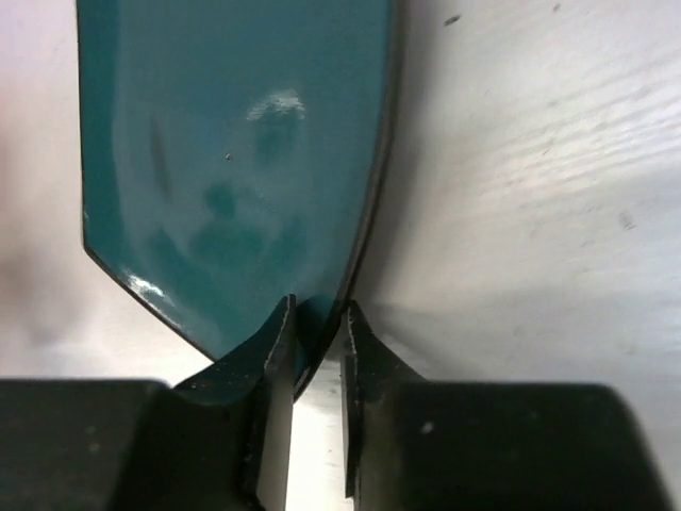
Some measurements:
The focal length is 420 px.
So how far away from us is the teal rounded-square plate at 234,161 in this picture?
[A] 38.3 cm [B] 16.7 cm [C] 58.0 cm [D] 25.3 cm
[B] 16.7 cm

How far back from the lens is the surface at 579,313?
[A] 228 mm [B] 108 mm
[B] 108 mm

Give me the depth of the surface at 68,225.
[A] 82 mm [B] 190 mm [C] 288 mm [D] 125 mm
[C] 288 mm

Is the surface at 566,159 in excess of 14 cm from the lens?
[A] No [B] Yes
[A] No

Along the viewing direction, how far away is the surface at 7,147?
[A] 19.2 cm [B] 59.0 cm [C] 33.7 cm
[C] 33.7 cm

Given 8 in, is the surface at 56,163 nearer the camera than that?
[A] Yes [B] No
[B] No

